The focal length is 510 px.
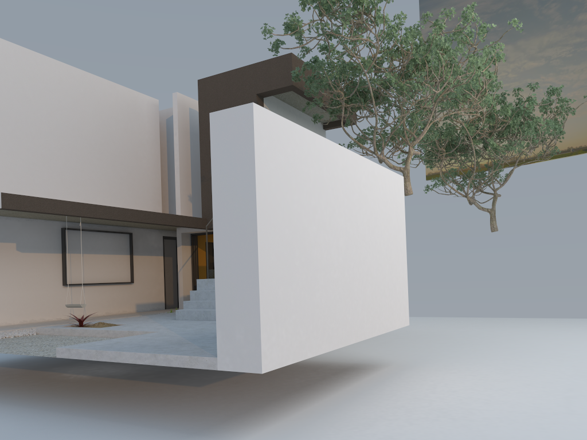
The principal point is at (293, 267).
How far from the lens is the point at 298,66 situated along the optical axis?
11611mm

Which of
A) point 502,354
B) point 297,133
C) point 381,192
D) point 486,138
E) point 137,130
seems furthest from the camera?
point 486,138

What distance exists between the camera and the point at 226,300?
4.56 meters

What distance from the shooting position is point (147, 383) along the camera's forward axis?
24.0 ft

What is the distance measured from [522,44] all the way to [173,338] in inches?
761

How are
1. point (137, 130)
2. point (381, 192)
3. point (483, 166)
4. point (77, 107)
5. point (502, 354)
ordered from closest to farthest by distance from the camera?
point (381, 192) < point (502, 354) < point (77, 107) < point (137, 130) < point (483, 166)

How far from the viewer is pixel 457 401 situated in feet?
18.6

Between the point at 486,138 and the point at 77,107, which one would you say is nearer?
the point at 77,107

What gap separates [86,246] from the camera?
38.6 feet

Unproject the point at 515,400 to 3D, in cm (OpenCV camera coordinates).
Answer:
(248, 148, 567)

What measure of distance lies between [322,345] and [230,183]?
1995 millimetres

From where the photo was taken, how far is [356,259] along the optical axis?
20.6 feet

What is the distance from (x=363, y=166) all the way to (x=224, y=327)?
10.3 ft

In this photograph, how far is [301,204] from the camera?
201 inches

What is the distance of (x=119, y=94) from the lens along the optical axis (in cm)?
1282

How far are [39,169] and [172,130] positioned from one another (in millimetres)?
4655

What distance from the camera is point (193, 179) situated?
1390 centimetres

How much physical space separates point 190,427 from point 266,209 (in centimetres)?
232

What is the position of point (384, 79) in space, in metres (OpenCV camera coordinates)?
(1.69, -3.51, 9.43)

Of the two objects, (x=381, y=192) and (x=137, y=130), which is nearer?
(x=381, y=192)

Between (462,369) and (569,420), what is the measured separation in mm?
2666

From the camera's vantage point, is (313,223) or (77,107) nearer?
(313,223)

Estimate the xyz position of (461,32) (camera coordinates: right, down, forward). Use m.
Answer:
(2.93, -4.11, 8.84)
